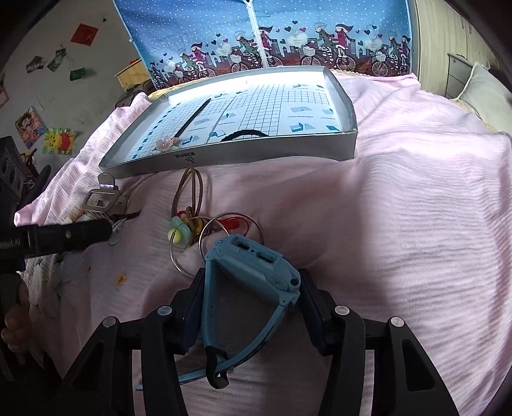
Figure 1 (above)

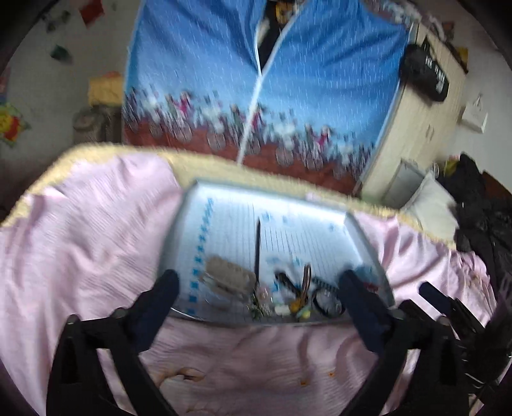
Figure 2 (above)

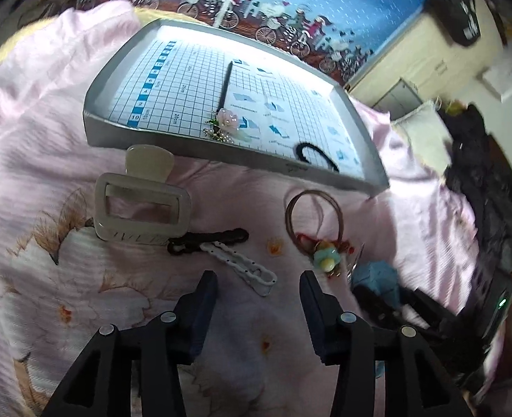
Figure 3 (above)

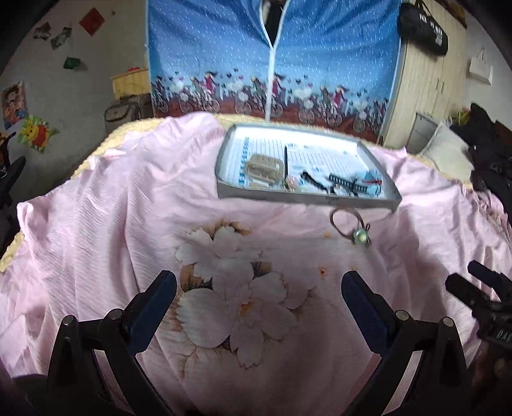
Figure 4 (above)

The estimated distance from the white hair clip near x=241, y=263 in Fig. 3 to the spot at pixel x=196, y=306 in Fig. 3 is 0.055 meters.
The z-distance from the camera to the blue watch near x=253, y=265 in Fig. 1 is 0.095 meters.
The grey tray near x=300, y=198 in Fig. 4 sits 0.302 meters from the camera.
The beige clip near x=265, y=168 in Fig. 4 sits 0.300 meters from the camera.
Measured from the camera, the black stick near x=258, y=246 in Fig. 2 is 0.305 meters away.
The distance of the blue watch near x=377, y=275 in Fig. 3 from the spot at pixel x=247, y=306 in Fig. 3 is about 0.131 meters.
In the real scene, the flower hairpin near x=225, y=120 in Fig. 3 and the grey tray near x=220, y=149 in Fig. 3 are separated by 0.045 meters, point to point.
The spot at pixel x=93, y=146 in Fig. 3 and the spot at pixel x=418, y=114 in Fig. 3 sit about 1.112 meters from each other.
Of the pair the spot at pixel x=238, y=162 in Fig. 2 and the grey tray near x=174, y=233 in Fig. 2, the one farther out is the spot at pixel x=238, y=162 in Fig. 2.
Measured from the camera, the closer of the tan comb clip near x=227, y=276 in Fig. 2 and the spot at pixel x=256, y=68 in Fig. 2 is the tan comb clip near x=227, y=276 in Fig. 2.
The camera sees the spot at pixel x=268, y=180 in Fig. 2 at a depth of 0.504 meters.
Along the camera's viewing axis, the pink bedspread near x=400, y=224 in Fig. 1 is 0.110 meters out.
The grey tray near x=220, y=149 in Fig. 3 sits 0.156 meters from the camera.
